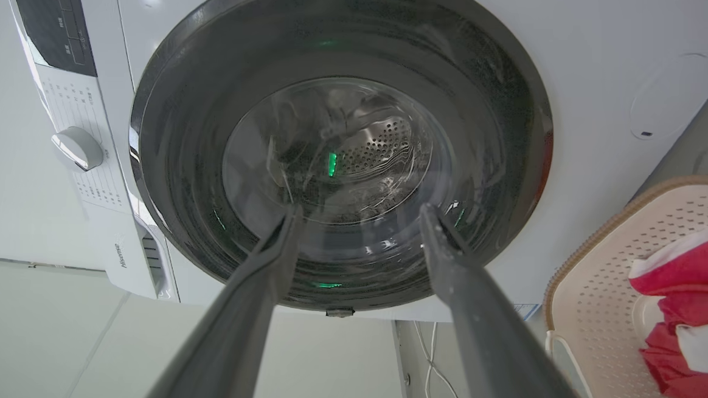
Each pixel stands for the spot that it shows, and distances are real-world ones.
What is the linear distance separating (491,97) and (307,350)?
4.255ft

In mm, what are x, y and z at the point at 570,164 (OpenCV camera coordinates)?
(312, -49, 423)

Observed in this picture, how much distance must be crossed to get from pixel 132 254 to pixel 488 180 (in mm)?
539

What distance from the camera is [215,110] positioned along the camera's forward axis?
12.21 inches

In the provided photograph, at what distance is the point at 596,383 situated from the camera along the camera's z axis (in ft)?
1.352

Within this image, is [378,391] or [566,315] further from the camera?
[378,391]

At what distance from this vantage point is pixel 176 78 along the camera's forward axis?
281mm

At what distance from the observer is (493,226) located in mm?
405

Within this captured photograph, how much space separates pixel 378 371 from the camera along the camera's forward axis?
4.307ft

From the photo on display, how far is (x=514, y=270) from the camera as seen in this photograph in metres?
0.540

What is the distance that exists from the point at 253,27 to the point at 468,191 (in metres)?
0.306

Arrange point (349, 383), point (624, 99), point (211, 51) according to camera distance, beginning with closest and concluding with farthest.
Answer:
point (211, 51) → point (624, 99) → point (349, 383)

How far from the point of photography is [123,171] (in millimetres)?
396

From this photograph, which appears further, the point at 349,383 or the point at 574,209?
the point at 349,383

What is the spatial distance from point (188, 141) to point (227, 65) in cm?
10.4

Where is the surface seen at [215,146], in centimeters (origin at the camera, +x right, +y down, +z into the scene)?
(-16.0, -6.1, 34.3)

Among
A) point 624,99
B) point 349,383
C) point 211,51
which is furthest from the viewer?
point 349,383

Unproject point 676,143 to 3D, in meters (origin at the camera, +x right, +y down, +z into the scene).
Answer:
(0.481, -0.084, 0.421)

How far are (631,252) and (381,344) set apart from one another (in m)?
1.202

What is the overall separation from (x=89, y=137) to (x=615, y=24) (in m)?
0.644

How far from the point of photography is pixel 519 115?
0.317 metres

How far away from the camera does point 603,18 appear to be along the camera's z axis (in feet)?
1.040

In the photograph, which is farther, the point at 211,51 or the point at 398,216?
the point at 398,216
